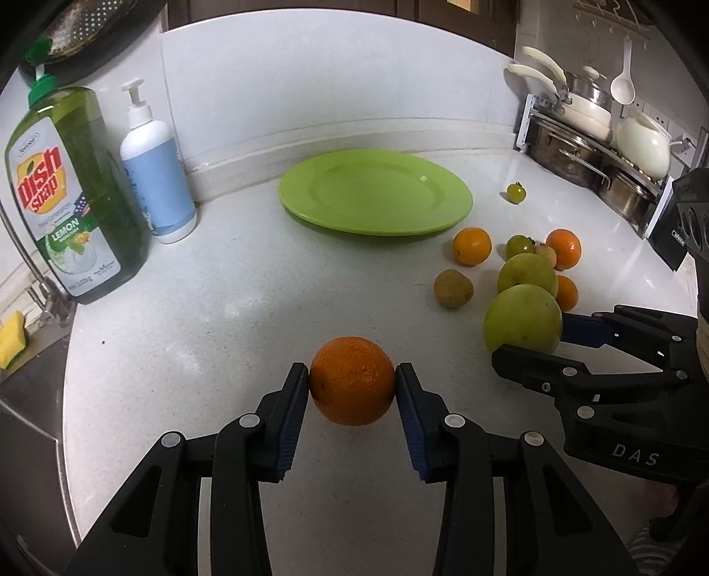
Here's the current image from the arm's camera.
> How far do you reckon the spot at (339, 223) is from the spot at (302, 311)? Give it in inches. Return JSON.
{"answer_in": 3.3}
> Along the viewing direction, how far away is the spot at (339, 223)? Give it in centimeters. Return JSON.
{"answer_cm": 22.5}
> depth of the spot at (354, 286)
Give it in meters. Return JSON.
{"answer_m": 0.204}
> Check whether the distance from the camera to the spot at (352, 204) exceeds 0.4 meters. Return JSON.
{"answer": false}
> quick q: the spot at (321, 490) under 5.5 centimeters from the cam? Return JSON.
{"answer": false}
